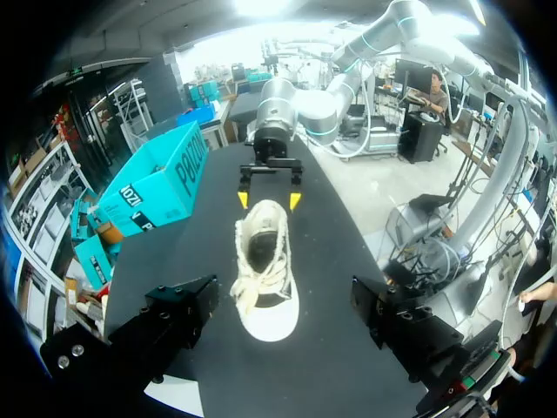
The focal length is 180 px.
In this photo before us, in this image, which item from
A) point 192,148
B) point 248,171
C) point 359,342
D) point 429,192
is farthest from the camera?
point 429,192

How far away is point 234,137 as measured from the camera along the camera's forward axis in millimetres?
1471

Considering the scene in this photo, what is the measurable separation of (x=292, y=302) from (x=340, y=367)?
0.135 meters

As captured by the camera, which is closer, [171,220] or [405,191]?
[171,220]

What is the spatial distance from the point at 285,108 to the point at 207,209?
1.079 feet

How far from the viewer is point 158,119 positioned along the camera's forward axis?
4.375ft

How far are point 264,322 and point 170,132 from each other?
77.3cm

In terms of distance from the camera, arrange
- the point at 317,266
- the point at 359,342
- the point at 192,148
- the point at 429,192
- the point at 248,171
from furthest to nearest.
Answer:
the point at 429,192 → the point at 192,148 → the point at 248,171 → the point at 317,266 → the point at 359,342

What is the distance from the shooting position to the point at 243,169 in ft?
1.259

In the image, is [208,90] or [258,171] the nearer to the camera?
[258,171]

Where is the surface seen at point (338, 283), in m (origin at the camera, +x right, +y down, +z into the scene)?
(0.094, 0.120, 0.296)

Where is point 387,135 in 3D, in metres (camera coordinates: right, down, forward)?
(1.129, -0.864, 1.638)

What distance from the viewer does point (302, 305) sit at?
27.8cm

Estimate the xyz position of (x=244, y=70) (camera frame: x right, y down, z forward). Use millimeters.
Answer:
(-1171, -4253, 4076)

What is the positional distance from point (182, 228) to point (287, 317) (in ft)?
1.166

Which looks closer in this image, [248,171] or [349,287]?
[349,287]

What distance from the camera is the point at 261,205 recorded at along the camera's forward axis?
1.250 feet

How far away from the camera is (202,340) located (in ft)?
0.800

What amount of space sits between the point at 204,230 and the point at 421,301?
439mm

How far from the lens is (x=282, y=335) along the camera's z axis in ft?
0.724

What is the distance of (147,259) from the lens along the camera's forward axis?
1.225ft

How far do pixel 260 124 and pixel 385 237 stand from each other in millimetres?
1059

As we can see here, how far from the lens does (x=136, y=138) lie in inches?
113.39
